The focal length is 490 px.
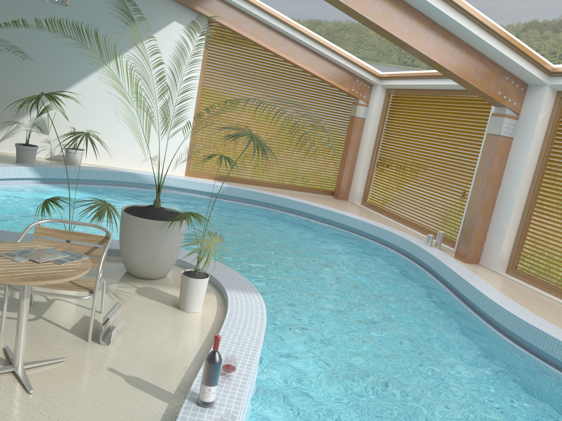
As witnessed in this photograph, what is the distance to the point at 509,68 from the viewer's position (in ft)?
24.7

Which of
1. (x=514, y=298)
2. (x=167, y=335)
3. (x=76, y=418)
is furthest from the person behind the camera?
(x=514, y=298)

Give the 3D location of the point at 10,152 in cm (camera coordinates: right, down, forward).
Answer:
(-575, -124, 1033)

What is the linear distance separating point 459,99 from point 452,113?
1.09 feet

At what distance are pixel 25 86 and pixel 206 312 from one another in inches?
323

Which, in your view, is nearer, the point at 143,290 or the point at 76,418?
the point at 76,418

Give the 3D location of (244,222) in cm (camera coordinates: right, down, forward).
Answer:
(-70, 24, 929)

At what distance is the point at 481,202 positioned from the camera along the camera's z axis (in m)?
8.07

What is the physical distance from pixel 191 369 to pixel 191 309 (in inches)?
36.7

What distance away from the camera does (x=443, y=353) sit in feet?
16.7

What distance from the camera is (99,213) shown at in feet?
13.3

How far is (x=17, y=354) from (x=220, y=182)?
9170mm

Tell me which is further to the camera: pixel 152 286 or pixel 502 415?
pixel 152 286

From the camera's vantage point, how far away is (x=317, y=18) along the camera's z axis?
17758mm

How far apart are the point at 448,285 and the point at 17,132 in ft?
29.7

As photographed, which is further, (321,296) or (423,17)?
(423,17)

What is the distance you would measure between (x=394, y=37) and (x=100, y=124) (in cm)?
685

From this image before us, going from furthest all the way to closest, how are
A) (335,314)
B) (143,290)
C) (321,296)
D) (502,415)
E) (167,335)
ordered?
1. (321,296)
2. (335,314)
3. (143,290)
4. (502,415)
5. (167,335)

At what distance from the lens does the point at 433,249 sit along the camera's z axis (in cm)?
853

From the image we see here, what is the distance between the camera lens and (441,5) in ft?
21.5

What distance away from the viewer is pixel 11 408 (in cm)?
266

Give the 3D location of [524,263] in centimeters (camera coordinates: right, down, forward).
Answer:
(739, 162, 1474)

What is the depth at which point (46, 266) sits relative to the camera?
2840 millimetres
